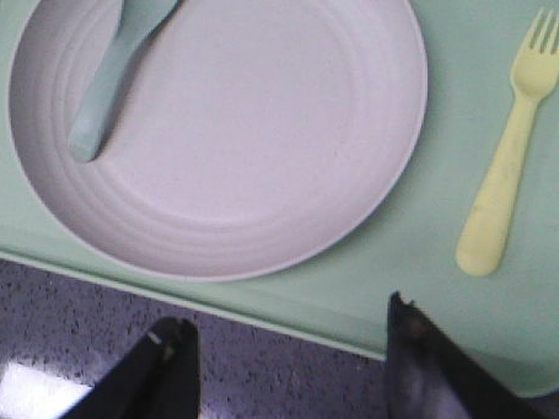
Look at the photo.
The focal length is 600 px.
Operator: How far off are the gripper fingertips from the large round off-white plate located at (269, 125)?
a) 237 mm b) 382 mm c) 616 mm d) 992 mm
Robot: a
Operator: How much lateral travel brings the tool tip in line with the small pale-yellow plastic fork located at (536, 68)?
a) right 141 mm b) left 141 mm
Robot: a
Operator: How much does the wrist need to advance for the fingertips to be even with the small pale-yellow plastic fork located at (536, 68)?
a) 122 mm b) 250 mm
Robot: b
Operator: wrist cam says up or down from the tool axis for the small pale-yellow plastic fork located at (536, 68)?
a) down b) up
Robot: b
